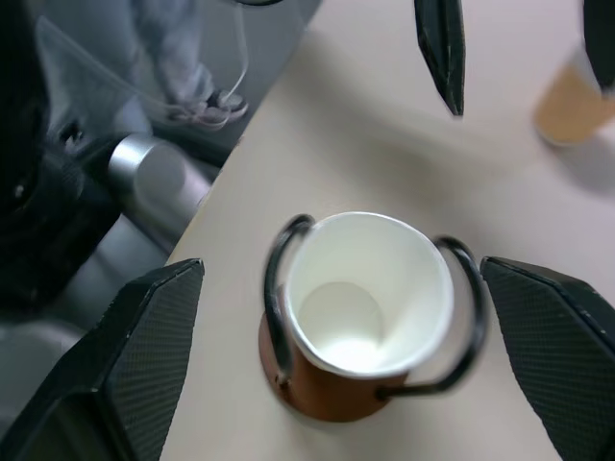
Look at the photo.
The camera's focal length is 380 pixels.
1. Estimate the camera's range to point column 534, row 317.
The depth is 7.9 centimetres.
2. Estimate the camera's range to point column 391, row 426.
The depth is 23.1 centimetres.
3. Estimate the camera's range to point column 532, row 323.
The depth is 7.9 centimetres.
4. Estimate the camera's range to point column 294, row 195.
The depth is 29.9 centimetres.
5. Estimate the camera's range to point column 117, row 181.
The depth is 40.1 centimetres.
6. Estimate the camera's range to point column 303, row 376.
The depth is 23.7 centimetres.
